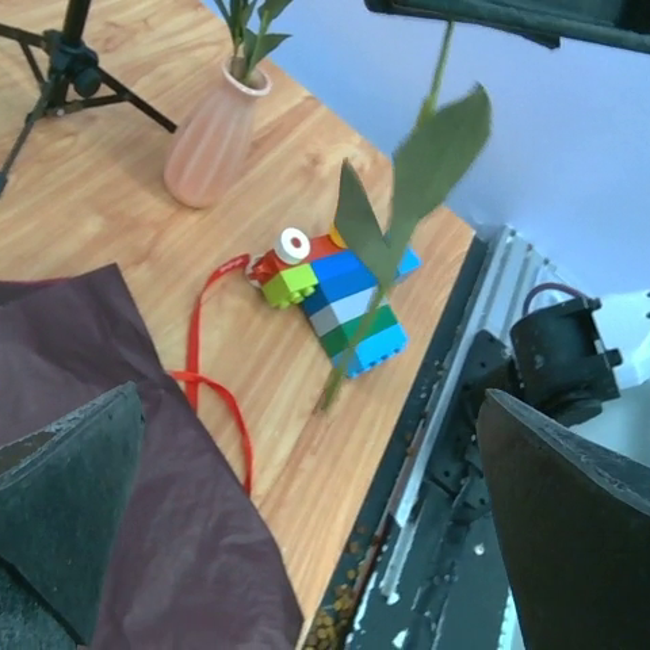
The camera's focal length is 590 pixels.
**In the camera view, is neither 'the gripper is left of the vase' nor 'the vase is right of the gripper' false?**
no

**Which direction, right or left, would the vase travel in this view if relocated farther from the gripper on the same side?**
left

